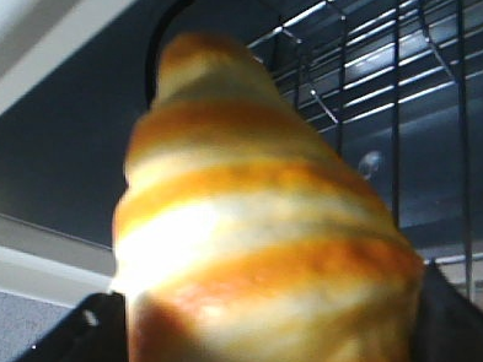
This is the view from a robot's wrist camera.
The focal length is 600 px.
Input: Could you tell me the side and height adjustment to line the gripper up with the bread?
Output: Left: 1 millimetre; up: 16 millimetres.
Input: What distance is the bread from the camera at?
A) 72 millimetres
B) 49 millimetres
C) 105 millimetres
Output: C
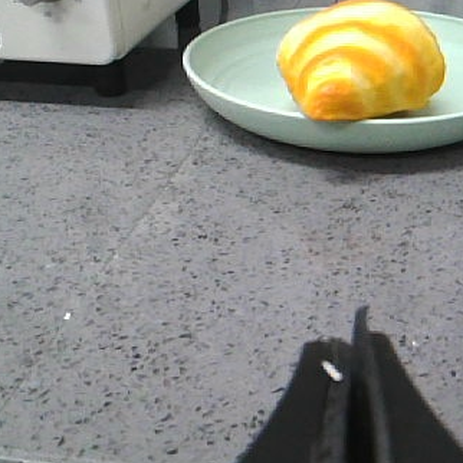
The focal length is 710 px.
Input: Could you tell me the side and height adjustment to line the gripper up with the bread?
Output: Right: 8 millimetres; up: 20 millimetres.
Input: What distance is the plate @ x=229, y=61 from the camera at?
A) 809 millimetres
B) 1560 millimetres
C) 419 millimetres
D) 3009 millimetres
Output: C
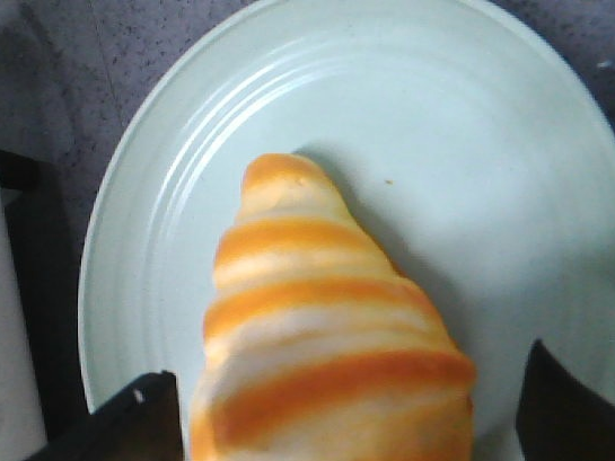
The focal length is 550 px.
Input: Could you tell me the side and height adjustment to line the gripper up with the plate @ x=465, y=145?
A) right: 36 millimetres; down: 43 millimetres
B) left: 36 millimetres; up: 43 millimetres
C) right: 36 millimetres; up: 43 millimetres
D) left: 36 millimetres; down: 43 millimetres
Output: C
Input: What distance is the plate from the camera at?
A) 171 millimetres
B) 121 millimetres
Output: A
